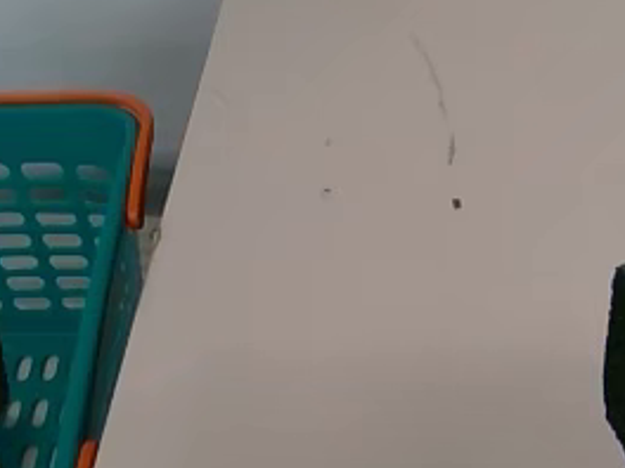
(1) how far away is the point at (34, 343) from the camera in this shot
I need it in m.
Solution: Looks like 0.652 meters.
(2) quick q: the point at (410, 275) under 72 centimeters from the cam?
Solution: Yep
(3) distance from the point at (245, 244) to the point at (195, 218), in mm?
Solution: Approximately 28 millimeters.
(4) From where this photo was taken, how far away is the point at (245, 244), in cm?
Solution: 39.9 centimeters from the camera.
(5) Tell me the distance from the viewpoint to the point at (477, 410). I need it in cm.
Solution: I'd say 33.5 centimeters.
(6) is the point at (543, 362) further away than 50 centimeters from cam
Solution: Nope
